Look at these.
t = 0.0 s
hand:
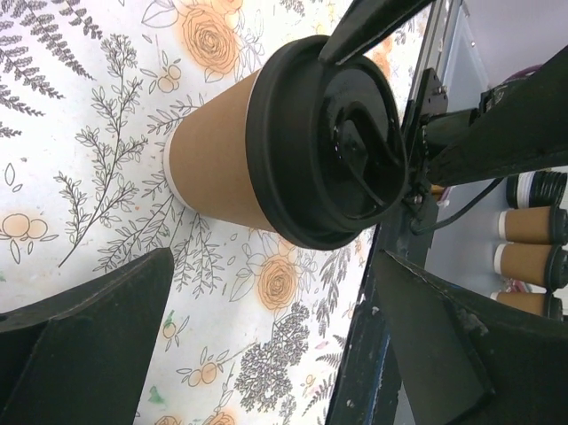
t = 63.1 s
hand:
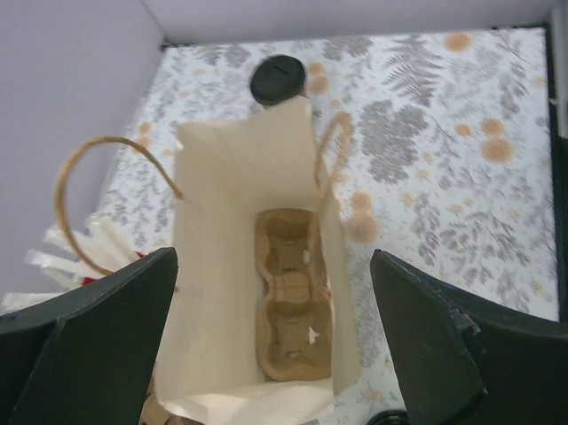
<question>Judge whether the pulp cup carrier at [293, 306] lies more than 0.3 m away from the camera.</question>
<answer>yes</answer>
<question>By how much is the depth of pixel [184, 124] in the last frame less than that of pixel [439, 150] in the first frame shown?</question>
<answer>0.128 m</answer>
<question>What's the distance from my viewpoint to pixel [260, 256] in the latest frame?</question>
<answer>about 0.447 m</answer>
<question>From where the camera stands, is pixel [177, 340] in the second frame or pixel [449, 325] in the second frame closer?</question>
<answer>pixel [449, 325] in the second frame</answer>
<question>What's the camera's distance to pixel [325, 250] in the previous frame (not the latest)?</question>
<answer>about 0.145 m</answer>
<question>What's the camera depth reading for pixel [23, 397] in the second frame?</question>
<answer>about 0.062 m</answer>
